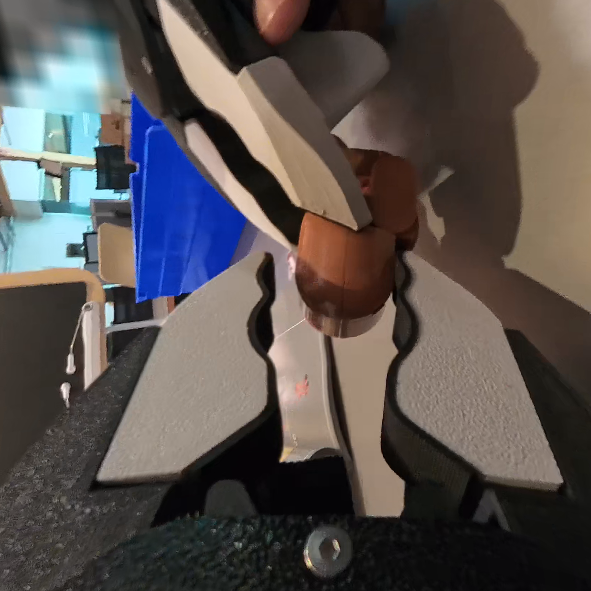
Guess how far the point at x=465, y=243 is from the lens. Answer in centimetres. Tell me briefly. Measured from the camera, the point at x=465, y=243 is 15.0 centimetres away.
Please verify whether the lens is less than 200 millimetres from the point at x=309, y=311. yep
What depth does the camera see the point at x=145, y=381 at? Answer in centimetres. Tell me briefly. From the lens, the point at x=145, y=381 is about 8.1 centimetres away.
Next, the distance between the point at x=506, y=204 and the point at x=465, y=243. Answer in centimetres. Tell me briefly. The point at x=506, y=204 and the point at x=465, y=243 sit about 2.3 centimetres from each other.
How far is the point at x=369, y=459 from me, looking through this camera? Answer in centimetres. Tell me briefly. The point at x=369, y=459 is at a depth of 22.0 centimetres.
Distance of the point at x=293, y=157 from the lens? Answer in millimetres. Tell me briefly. The camera sees the point at x=293, y=157 at a depth of 115 millimetres.
